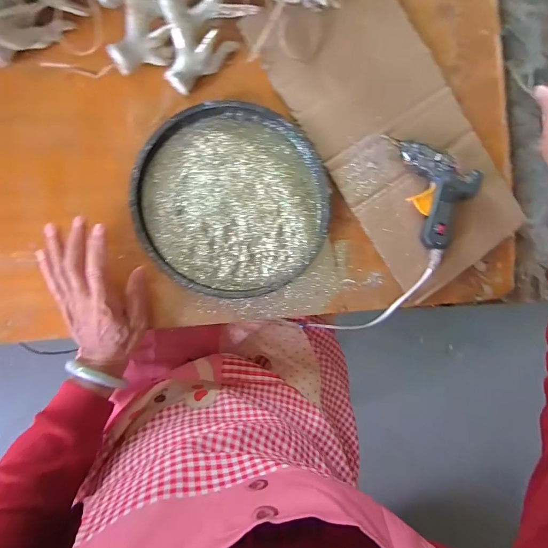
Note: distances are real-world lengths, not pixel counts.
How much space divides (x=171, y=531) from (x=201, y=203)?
1.052 ft

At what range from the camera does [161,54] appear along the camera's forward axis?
0.41m

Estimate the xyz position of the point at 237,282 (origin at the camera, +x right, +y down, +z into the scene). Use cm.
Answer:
(-4.4, 1.1, 42.8)

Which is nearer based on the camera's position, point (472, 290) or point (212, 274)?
point (212, 274)

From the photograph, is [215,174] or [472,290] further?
[472,290]

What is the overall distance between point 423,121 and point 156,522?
521 mm

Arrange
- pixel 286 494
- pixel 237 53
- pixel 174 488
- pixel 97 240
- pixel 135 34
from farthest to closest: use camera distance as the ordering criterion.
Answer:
1. pixel 237 53
2. pixel 135 34
3. pixel 97 240
4. pixel 174 488
5. pixel 286 494

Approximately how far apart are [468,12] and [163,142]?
1.499 feet

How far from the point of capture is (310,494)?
240mm

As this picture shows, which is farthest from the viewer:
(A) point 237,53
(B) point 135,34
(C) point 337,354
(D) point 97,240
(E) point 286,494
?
(C) point 337,354

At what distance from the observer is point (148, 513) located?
0.25 metres

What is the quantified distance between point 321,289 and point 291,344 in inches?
4.84

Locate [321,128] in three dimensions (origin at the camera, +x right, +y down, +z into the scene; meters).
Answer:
(0.061, -0.185, 0.449)

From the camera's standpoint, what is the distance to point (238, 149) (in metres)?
0.43

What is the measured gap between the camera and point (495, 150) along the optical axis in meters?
0.49

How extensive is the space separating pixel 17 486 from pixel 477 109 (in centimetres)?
68.7

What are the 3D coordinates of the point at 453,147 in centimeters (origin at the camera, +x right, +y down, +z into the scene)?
(24.0, -17.0, 47.1)

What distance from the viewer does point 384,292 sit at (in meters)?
0.46

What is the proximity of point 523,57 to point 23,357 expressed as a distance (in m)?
1.30

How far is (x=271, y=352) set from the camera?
0.53 metres

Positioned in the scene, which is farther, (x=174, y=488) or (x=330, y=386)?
(x=330, y=386)

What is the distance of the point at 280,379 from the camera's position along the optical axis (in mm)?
501

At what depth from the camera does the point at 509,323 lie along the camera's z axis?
101.1 centimetres
